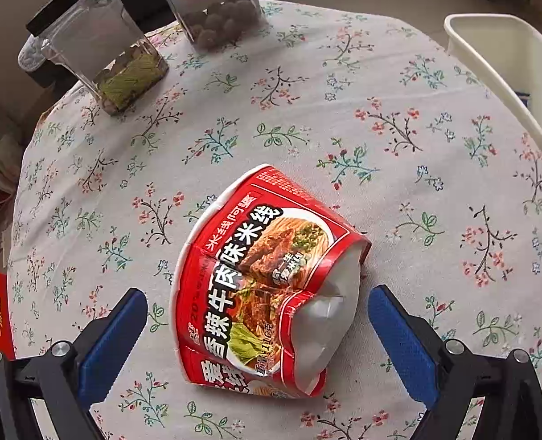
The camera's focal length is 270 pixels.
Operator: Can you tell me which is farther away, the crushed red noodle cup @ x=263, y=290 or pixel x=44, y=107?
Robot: pixel x=44, y=107
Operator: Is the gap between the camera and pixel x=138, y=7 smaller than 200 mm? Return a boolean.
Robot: false
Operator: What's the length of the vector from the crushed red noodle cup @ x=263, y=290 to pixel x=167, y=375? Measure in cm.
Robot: approx. 11.9 cm
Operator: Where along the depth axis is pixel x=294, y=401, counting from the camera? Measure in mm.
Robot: approx. 143 mm
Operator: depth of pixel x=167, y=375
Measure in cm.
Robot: approx. 16.5 cm
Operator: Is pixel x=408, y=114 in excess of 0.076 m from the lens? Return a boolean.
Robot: true
